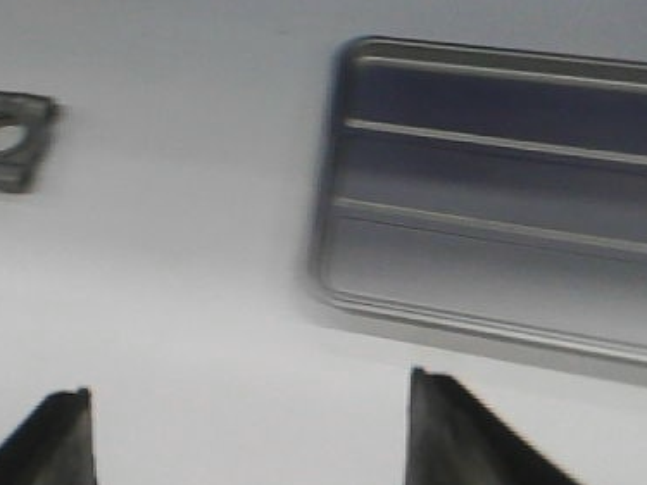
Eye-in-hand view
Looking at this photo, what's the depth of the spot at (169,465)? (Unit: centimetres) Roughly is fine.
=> 32 centimetres
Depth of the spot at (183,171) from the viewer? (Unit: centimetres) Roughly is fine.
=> 38 centimetres
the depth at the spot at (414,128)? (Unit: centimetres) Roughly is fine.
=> 39 centimetres
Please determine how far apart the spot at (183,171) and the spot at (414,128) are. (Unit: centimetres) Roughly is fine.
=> 11 centimetres
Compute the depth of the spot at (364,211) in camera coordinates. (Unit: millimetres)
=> 370 millimetres
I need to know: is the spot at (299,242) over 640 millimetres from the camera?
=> No
